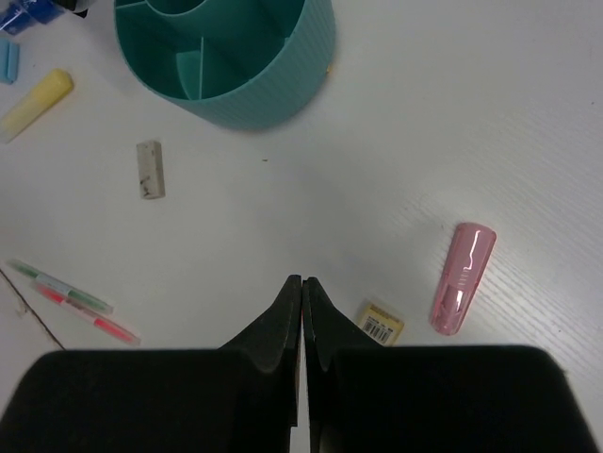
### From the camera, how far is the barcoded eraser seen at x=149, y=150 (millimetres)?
354 millimetres.

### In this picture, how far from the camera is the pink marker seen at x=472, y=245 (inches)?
10.5 inches.

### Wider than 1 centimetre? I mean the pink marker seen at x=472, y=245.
Yes.

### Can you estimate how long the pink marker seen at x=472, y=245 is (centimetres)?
8.5 centimetres.

